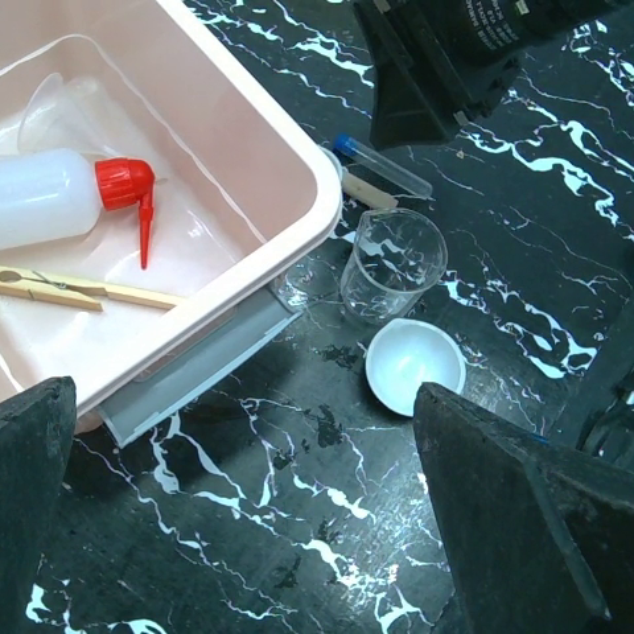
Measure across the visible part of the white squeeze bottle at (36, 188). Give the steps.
True size ≈ 6.1 cm
Opposite edges: (33, 244), (38, 153)
Size in the image = √((38 - 33)² + (244 - 153)²) = 91 px
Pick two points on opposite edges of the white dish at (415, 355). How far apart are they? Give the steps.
True size ≈ 6.4 cm
Opposite edges: (369, 385), (454, 342)
Size in the image = √((454 - 369)² + (385 - 342)²) = 95 px
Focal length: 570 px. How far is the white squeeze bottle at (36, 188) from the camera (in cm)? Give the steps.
Depth = focal length × true size / size in the image = 570 × 6.1 / 91 = 38.2 cm
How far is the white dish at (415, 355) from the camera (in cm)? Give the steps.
Depth = focal length × true size / size in the image = 570 × 6.4 / 95 = 38.4 cm
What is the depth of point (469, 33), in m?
0.293
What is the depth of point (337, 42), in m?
0.483
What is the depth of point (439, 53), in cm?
30.4
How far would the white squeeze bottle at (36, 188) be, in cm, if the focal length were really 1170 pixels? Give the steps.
Depth = focal length × true size / size in the image = 1170 × 6.1 / 91 = 78.4 cm
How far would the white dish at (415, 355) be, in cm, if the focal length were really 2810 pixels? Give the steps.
Depth = focal length × true size / size in the image = 2810 × 6.4 / 95 = 189.3 cm
